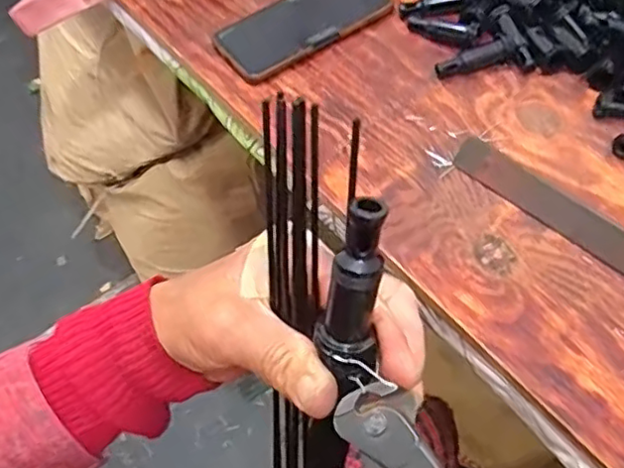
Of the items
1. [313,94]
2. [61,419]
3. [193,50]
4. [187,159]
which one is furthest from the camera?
[187,159]

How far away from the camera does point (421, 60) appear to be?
1.884 ft

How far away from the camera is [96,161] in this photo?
3.547 feet

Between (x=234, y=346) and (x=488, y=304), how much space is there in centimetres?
22.9

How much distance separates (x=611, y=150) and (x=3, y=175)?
5.061ft

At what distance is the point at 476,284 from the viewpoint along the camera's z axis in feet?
1.445

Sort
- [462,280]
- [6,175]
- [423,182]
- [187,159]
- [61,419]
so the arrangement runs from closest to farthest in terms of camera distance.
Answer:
[61,419] < [462,280] < [423,182] < [187,159] < [6,175]

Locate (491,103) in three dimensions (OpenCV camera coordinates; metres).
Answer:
(0.152, -0.110, 0.537)

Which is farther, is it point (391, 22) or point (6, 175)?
point (6, 175)

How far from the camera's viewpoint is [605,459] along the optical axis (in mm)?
372

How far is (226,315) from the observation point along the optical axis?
26.4 cm

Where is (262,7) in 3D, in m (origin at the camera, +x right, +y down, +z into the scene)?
(-0.050, -0.226, 0.633)

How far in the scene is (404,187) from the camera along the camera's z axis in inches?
19.40

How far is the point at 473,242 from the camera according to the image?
45.9 centimetres

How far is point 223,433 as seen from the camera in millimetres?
1186

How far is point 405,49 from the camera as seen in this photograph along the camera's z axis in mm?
587

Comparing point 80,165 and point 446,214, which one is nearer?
point 446,214

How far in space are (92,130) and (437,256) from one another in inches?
30.28

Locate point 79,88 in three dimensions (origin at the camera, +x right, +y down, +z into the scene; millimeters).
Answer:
(-378, -236, 1030)

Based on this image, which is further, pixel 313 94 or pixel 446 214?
pixel 313 94

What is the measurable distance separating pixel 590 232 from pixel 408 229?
130 millimetres

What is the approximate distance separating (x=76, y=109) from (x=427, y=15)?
2.226ft

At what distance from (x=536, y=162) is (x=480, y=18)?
16.3cm
